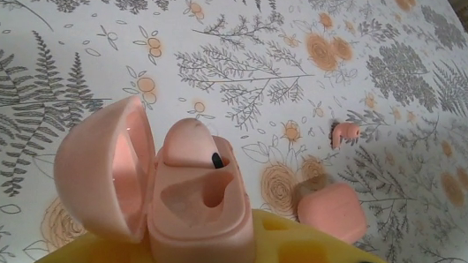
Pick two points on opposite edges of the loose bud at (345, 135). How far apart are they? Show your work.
Real size ≈ 2.4 cm
Opposite edges: (331, 135), (359, 135)
Size in the image = 359 - 331 = 28 px
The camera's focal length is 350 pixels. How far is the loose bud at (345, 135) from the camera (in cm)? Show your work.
Distance = focal length · real size / size in the image = 350 · 2.4 / 28 = 30.0 cm
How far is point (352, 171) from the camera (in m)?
0.313
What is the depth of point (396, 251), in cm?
29.9
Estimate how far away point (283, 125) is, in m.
0.292
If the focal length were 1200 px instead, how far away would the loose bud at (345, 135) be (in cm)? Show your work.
Distance = focal length · real size / size in the image = 1200 · 2.4 / 28 = 102.9 cm
